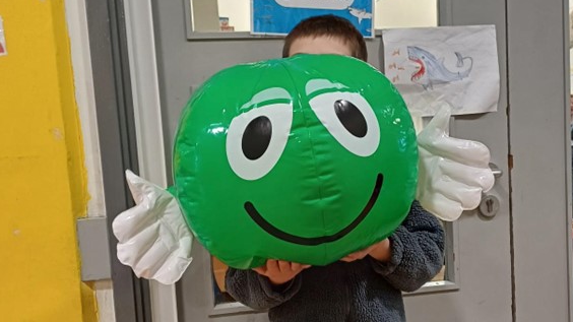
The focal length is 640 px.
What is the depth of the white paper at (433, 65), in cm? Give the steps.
Endpoints: (384, 70), (499, 71)
Real size ≈ 26.7 cm
Size in pixels = √((499 - 384)² + (71 - 70)²) = 115 px
Depth = focal length · real size / size in pixels = 640 · 26.7 / 115 = 148.6 cm
